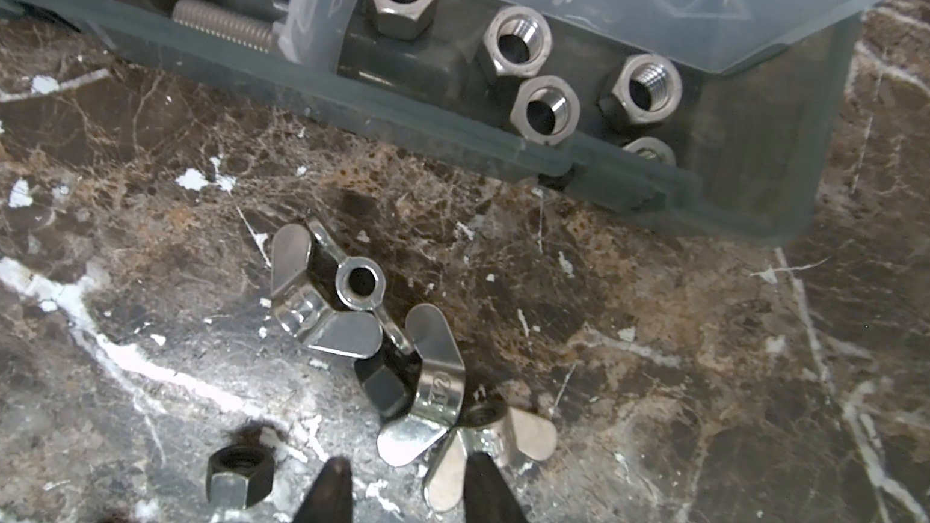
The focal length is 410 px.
Compared with the grey organizer box at (752, 178), the dark hex nut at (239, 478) sits to the left in the photo.
Sliding the dark hex nut over to the grey organizer box at (752, 178) would move it in the image in this vertical direction: up.
